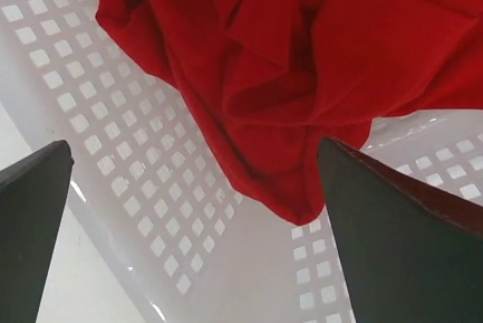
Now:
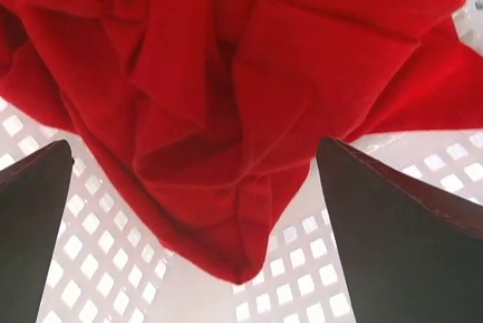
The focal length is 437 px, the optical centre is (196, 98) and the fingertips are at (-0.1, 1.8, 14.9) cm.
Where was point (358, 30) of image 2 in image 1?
[423, 3]
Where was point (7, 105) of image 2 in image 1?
[121, 53]
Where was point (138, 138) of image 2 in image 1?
[226, 86]
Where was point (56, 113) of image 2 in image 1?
[158, 63]
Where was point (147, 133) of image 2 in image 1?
[237, 77]
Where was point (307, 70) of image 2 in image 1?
[375, 35]
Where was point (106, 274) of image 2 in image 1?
[187, 202]
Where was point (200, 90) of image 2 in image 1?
[286, 42]
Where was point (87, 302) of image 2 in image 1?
[172, 218]
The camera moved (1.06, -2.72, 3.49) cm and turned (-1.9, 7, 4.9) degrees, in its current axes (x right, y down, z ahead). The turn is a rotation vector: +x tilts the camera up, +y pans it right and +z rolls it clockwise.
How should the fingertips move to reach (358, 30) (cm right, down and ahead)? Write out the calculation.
In image 1: (423, 3)
Lens distortion: small
With the camera's turn undone = (423, 3) rotated by (1.9, -7, -4.9) degrees = (352, -23)
Disparity in y = -23 − 30 = -53 px
Pixels from centre = -23 − 98 = -121 px
Depth = (focal length × move down − pixels from centre × move ahead) ÷ disparity = (437 × (-2.72) − (-121) × 3.49) ÷ (-53) = (-1188.64 − (-422.29)) ÷ (-53) = -766.35 ÷ (-53) = 14.5 cm
Right of the camera = (x − centre x) × depth ÷ focal length = (358 − 196) × 14.5 ÷ 437 = 5.4 cm
Down from the camera = (y − centre y) × depth ÷ focal length = (30 − 98) × 14.5 ÷ 437 = -2.3 cm
Offset = (right, down, depth) − fingertips = (5.4, -2.3, 14.5) − (-0.1, 1.8, 14.9) = (5.5, -4.1, -0.4) cm
Between the fingers? no
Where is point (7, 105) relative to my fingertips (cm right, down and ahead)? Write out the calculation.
In image 1: (121, 53)
Lens distortion: small
With the camera's turn undone = (121, 53) rotated by (1.9, -7, -4.9) degrees = (60, 46)
Disparity in y = 46 − 105 = -59 px
Pixels from centre = 46 − 98 = -52 px
Depth = (focal length × move down − pixels from centre × move ahead) ÷ disparity = (437 × (-2.72) − (-52) × 3.49) ÷ (-59) = (-1188.64 − (-181.48)) ÷ (-59) = -1007.16 ÷ (-59) = 17.1 cm
Right of the camera = (x − centre x) × depth ÷ focal length = (7 − 196) × 17.1 ÷ 437 = -7.4 cm
Down from the camera = (y − centre y) × depth ÷ focal length = (105 − 98) × 17.1 ÷ 437 = 0.3 cm
Offset = (right, down, depth) − fingertips = (-7.4, 0.3, 17.1) − (-0.1, 1.8, 14.9) = (-7.3, -1.5, 2.2) cm
Between the fingers? no
